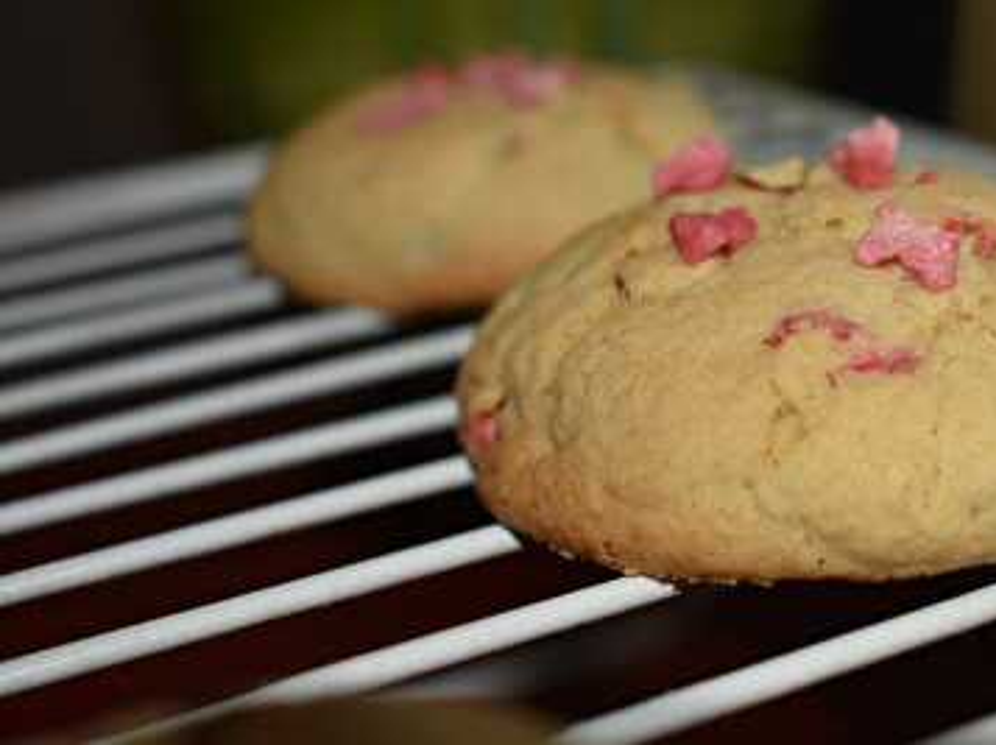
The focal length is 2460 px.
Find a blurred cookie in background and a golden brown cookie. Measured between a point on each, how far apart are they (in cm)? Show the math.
Blurred cookie in background: pixel (461, 177), depth ≈ 29.2 cm
Golden brown cookie: pixel (827, 380), depth ≈ 22.9 cm
Difference across the image ≈ 4.6 cm
Depth difference = 29.2 − 22.9 = 6.3 cm
Distance = √(difference across the image² + depth difference²) = √(4.6² + 6.3²) = 7.8 cm
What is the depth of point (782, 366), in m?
0.230
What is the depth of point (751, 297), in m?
0.236
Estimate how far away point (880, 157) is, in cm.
25.0
